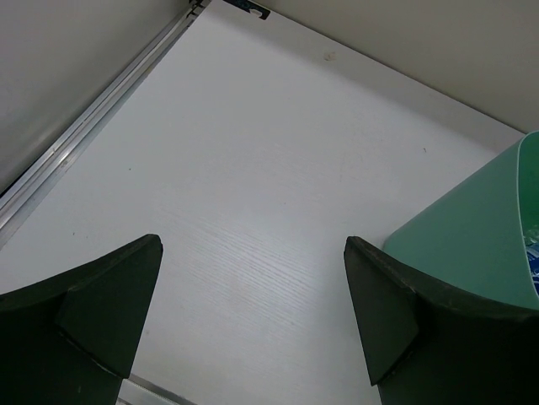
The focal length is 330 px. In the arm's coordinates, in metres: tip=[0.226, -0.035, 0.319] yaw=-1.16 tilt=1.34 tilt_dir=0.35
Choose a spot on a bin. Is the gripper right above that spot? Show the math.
Bin: pixel (472, 245)
Going straight down, the gripper lands at: (201, 320)
Gap right in the image ≈ 0.229 m
Gap up in the image ≈ 0.051 m
Image right, in the arm's axes = (cos(yaw), sin(yaw)) = (cos(-1.16), sin(-1.16)) = (0.399, -0.917)
Image up, in the arm's axes = (-sin(yaw), cos(yaw)) = (0.917, 0.399)
Move = gap right * image right + gap up * image up = 0.229 * (0.399, -0.917) + 0.051 * (0.917, 0.399) = (0.138, -0.190) m
New position = tip + move = (0.226, -0.035) + (0.138, -0.190) = (0.364, -0.225) m
Distance to move = sqrt(0.138^2 + (-0.190)^2) = 0.235 m
Lined up (within 0.02 m)? 0.235 >= 0.02, so no
